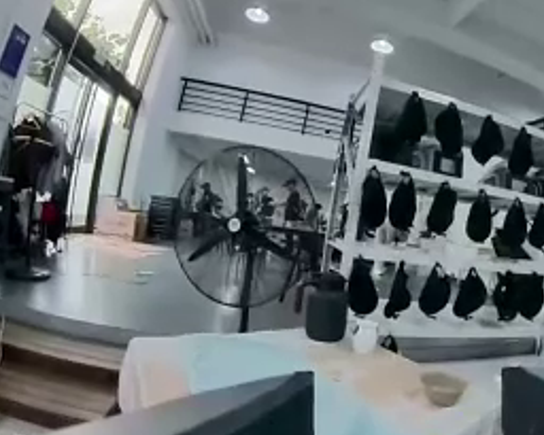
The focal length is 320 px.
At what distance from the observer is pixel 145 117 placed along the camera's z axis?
5960 millimetres

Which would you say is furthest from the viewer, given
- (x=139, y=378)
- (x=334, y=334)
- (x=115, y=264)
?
(x=115, y=264)

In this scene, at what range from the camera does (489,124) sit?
4.545ft

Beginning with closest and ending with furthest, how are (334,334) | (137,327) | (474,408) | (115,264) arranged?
(474,408), (334,334), (137,327), (115,264)

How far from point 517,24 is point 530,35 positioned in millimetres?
180

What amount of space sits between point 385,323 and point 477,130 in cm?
117.9

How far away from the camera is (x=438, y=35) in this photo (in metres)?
1.97

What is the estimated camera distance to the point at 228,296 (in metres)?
1.70

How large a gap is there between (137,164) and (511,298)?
19.624ft

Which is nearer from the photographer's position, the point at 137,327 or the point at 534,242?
the point at 534,242

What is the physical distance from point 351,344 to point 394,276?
553 millimetres

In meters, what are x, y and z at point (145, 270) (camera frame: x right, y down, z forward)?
(-1.411, 0.569, 3.759)

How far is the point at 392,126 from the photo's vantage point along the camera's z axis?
1.56 meters

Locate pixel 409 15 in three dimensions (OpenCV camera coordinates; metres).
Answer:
(0.855, -1.467, 1.925)

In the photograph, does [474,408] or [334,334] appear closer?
[474,408]

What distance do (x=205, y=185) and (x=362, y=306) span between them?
1.01 metres

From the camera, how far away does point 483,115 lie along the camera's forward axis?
1.40m

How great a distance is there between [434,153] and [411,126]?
286mm

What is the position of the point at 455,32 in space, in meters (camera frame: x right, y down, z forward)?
(1.234, -1.411, 1.899)

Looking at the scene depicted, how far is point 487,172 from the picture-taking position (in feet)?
5.32

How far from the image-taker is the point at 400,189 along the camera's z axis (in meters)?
1.41

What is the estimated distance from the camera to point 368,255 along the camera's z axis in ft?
4.77

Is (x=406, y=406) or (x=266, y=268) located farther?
(x=266, y=268)
